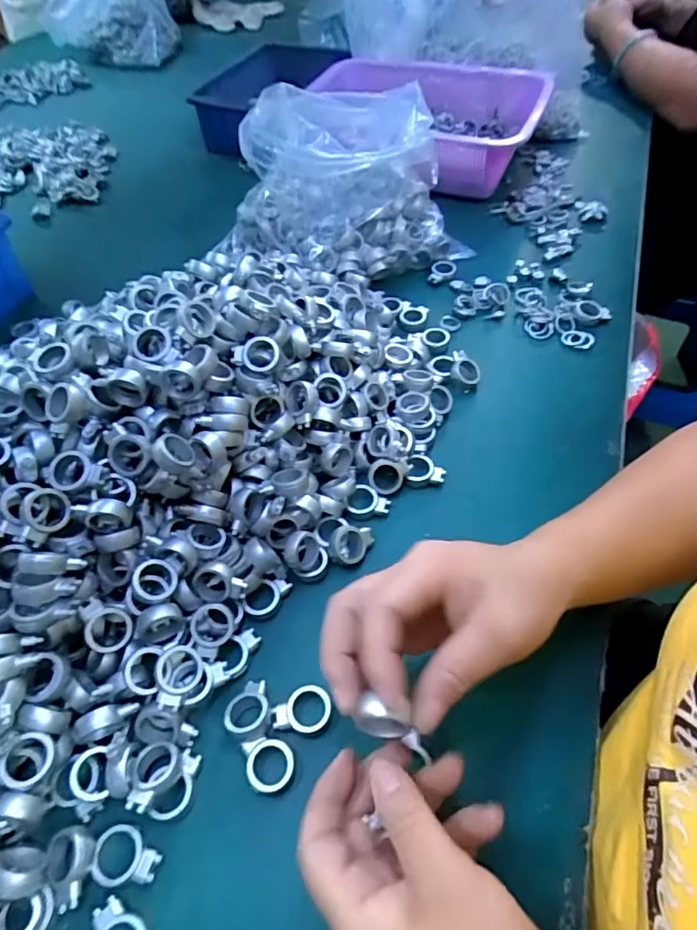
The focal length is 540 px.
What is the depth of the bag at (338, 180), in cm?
54.0
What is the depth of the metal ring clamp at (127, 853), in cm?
27.2
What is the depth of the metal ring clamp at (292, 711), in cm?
31.1
